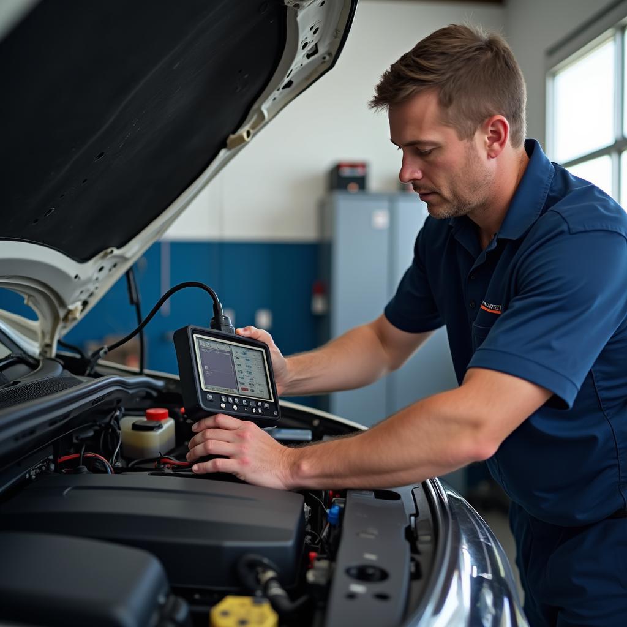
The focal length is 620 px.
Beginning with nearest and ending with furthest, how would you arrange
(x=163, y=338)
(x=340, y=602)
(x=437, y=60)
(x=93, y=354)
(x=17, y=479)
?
(x=340, y=602)
(x=17, y=479)
(x=437, y=60)
(x=93, y=354)
(x=163, y=338)

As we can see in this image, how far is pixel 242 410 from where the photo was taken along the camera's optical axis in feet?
3.72

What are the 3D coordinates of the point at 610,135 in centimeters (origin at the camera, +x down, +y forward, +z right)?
(-102, 356, 170)

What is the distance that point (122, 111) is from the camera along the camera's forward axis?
105cm

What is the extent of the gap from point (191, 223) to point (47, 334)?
10.1 ft

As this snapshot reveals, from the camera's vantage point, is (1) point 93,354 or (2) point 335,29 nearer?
(2) point 335,29

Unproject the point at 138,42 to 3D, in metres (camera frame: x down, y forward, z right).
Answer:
(-0.40, 0.92, -0.26)

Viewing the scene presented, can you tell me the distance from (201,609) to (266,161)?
4.16 m

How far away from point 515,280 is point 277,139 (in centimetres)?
376

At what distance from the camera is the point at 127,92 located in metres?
1.01

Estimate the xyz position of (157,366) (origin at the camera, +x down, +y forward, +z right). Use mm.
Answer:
(386, 4520, -1140)

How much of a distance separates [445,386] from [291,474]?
3.39m

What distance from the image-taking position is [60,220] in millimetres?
1263

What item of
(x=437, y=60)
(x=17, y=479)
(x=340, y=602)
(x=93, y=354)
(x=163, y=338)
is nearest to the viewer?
(x=340, y=602)

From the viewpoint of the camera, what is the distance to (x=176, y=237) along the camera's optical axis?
4.58 m

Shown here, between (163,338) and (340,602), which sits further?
(163,338)

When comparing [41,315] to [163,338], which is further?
[163,338]

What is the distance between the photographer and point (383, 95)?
1276 mm

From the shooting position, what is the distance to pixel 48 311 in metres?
1.57

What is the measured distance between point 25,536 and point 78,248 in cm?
81

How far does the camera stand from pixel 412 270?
1.70m

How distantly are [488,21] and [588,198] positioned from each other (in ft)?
13.5

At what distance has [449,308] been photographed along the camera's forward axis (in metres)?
1.53
